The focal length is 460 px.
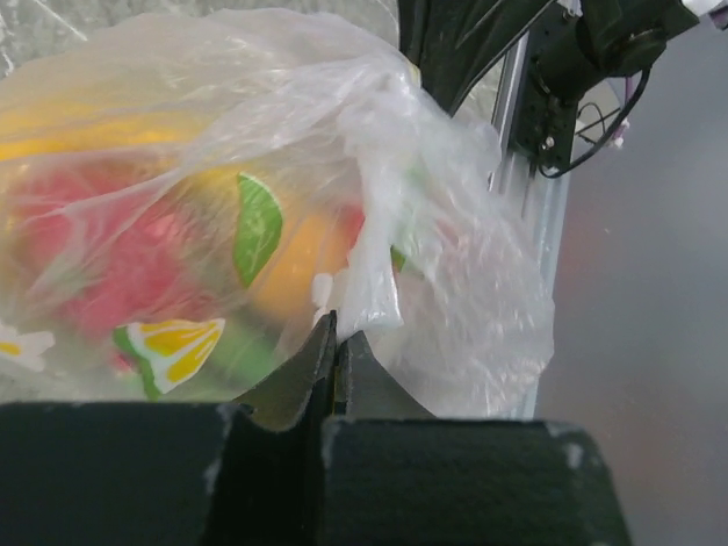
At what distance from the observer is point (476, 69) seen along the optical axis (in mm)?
165

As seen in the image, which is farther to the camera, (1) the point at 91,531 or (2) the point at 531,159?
(2) the point at 531,159

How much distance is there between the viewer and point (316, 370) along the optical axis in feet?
0.323

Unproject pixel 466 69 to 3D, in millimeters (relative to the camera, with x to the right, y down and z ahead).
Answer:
(36, -72, 160)

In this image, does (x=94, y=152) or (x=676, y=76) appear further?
(x=676, y=76)

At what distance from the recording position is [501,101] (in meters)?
0.454

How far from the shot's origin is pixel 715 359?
1.629 feet

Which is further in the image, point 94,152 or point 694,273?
point 694,273

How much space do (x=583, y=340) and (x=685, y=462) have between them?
0.559ft

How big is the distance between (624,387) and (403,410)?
1.476ft

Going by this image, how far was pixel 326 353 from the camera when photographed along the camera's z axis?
11.0 cm

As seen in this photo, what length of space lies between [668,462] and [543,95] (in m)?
0.386

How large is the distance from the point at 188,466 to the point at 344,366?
7.4cm

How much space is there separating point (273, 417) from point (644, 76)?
0.484 meters

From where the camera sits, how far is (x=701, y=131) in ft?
1.858

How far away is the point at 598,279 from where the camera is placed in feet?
1.500

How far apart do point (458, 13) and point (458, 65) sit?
0.057ft

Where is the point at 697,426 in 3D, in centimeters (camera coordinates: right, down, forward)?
(34.6, 16.0, 46.9)

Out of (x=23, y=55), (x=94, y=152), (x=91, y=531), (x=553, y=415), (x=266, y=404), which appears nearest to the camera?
(x=91, y=531)

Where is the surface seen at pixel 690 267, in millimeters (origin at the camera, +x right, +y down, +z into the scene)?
(368, -6, 510)

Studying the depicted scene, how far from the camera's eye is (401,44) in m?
0.155

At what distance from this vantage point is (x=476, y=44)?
156mm

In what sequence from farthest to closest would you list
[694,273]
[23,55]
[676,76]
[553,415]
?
[676,76]
[694,273]
[553,415]
[23,55]
